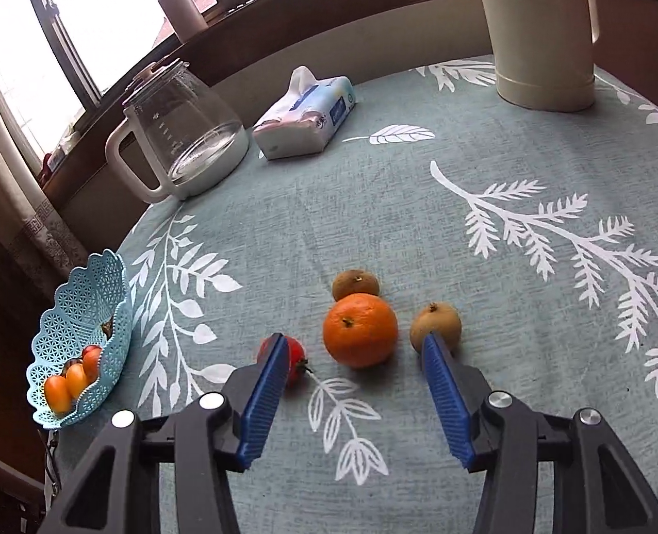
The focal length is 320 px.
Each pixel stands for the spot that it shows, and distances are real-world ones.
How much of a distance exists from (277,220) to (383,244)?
114mm

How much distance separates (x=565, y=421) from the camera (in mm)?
62

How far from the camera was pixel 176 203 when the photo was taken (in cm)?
45.5

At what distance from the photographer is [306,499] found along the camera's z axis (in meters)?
0.133

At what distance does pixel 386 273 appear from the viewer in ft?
0.673

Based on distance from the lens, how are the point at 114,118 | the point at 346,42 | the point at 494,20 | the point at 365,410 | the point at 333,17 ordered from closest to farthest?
1. the point at 365,410
2. the point at 494,20
3. the point at 333,17
4. the point at 346,42
5. the point at 114,118

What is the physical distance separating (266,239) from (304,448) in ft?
0.601

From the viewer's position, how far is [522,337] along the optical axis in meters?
0.140

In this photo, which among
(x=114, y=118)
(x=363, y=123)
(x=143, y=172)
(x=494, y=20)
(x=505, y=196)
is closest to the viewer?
(x=505, y=196)

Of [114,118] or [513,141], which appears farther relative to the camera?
[114,118]

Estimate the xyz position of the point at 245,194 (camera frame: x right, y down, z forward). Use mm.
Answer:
(-97, -83, 349)

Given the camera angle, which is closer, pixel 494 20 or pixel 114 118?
pixel 494 20

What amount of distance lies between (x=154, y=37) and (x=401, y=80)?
67.3cm

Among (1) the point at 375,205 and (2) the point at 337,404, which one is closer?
(2) the point at 337,404

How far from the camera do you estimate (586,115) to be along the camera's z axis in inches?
8.39

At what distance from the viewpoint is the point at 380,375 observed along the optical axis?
0.164 m

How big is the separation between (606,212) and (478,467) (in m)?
0.196

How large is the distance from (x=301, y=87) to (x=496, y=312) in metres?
0.368

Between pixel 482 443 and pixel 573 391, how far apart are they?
94mm

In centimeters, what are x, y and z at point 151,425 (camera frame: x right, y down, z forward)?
(-5.0, 4.4, 7.0)

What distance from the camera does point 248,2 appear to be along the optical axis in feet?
1.384

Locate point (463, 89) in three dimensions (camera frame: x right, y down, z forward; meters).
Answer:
(0.164, -0.222, 0.327)

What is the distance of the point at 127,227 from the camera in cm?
83.4
